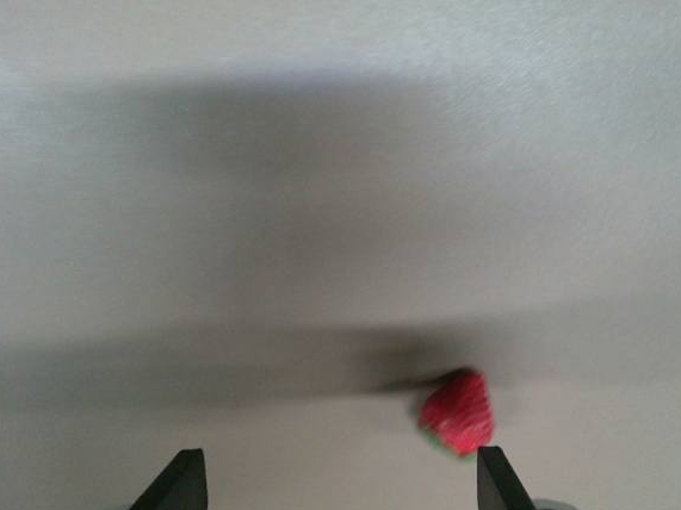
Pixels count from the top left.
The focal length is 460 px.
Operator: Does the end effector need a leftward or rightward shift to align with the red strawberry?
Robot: right
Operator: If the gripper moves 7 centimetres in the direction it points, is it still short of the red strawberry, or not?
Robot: no
